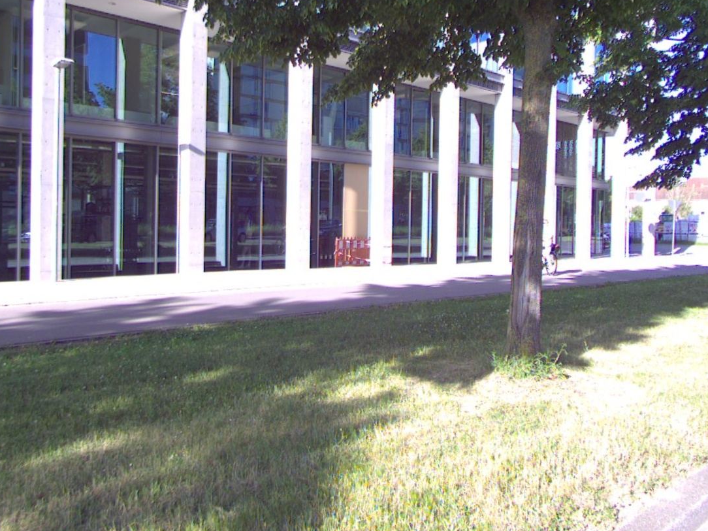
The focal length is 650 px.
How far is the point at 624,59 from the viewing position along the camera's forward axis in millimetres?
14211

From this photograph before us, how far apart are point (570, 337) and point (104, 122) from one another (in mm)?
12389

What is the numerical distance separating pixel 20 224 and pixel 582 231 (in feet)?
85.3

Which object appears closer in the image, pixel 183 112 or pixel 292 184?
pixel 183 112

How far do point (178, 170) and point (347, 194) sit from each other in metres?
8.05

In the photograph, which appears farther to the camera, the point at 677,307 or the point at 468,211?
the point at 468,211

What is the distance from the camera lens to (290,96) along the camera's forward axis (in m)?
18.6

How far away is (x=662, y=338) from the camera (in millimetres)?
8607

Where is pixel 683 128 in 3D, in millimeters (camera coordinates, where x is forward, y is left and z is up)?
(14026, -6674, 2719)

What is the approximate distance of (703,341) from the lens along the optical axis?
28.1ft

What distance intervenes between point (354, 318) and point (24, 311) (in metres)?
4.97

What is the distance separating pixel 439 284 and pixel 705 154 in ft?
20.4

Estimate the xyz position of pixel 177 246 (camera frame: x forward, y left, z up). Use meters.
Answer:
(16.11, 4.49, 0.45)

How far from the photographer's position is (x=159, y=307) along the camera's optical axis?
408 inches

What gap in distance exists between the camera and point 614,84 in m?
14.3

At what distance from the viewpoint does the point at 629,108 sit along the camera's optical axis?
1444 centimetres

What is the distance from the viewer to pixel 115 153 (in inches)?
728

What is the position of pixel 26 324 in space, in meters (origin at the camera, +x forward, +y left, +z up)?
(8.40, 4.44, -0.79)

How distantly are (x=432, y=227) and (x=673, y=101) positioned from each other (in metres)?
13.3

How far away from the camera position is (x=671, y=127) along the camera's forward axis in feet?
45.8

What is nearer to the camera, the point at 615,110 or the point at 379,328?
the point at 379,328

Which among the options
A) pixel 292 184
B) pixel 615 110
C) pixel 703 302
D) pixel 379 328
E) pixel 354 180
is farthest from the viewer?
pixel 354 180

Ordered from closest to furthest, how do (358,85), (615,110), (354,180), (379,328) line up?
1. (358,85)
2. (379,328)
3. (615,110)
4. (354,180)
